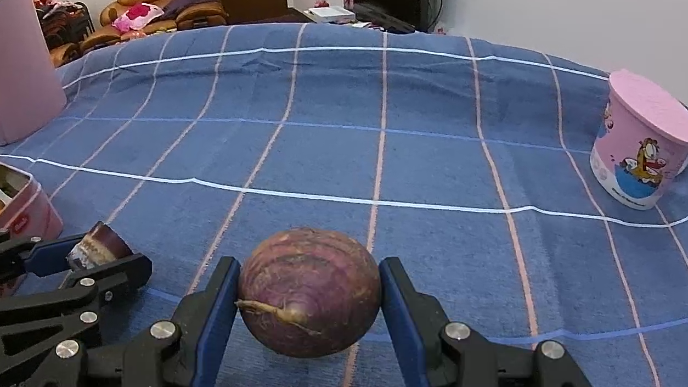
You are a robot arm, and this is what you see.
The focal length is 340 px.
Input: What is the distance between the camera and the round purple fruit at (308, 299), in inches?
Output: 3.6 in.
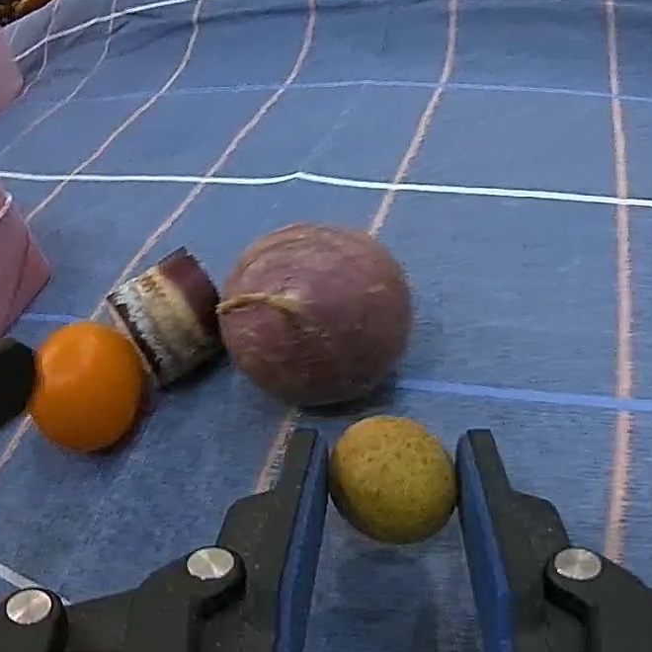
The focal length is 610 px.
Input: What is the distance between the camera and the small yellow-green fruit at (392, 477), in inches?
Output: 4.3 in.
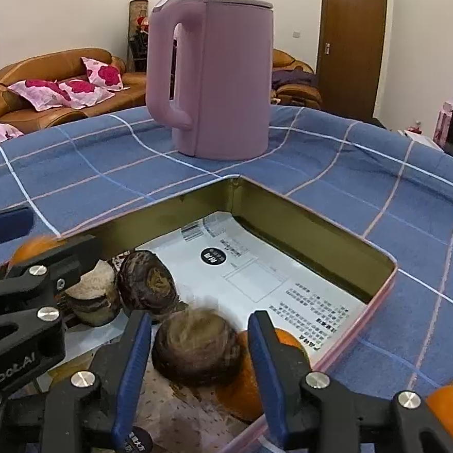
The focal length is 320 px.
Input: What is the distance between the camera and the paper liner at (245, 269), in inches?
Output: 9.0 in.
